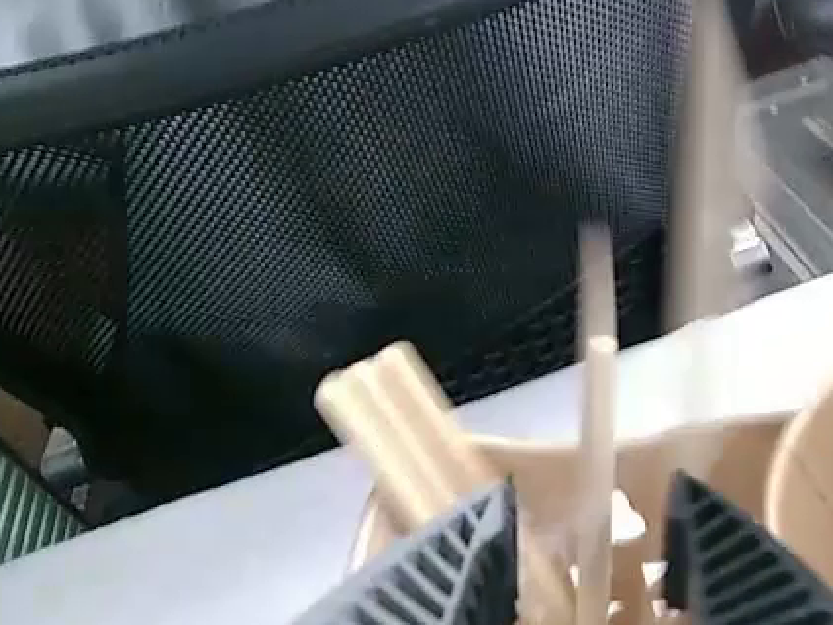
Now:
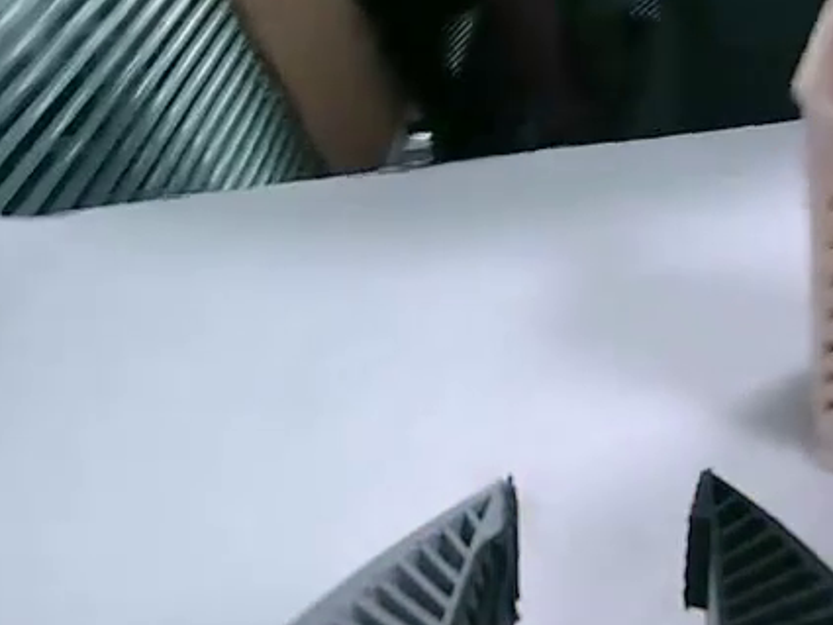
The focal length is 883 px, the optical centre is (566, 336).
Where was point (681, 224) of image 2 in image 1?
hidden
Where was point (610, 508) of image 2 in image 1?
out of view
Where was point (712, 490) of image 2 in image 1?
on the gripper
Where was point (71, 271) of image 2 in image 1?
out of view
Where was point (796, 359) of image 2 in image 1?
out of view
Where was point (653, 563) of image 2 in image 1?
out of view
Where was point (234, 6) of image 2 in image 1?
out of view
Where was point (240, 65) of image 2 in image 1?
out of view
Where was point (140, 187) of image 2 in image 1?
out of view
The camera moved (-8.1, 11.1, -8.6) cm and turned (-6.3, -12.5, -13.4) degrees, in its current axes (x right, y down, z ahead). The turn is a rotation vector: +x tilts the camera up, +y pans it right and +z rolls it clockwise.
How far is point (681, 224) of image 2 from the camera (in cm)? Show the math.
Same point in image 1: hidden, so can't triangulate
Depth by eye ≈ 44.3 cm
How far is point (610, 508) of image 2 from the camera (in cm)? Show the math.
Same point in image 1: out of view, so can't triangulate
Depth by eye ≈ 33.6 cm
